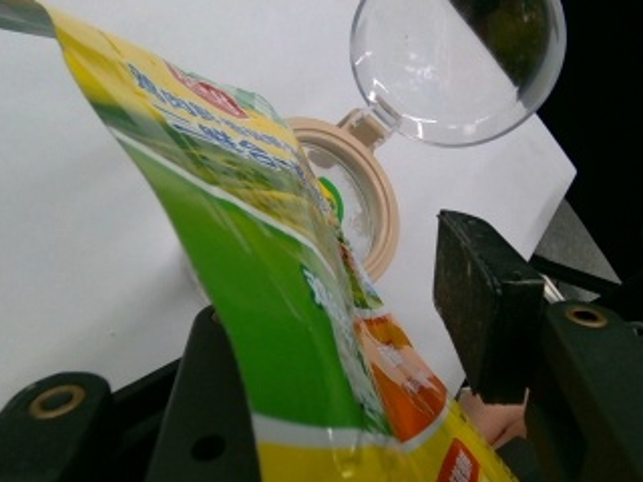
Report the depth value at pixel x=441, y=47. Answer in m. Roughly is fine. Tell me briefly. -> Pixel x=441, y=47 sits 0.17 m from the camera.
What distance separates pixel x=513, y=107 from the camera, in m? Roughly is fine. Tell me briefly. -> The distance between the lens and pixel x=513, y=107 is 0.17 m.
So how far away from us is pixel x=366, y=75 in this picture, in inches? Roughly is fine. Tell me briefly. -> In camera coordinates, pixel x=366, y=75 has a depth of 7 in.
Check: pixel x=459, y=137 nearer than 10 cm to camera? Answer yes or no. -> no
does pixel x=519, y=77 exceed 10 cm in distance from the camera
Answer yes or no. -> yes
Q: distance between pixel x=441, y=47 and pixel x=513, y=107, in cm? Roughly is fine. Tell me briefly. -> The estimated distance from pixel x=513, y=107 to pixel x=441, y=47 is 4 cm.
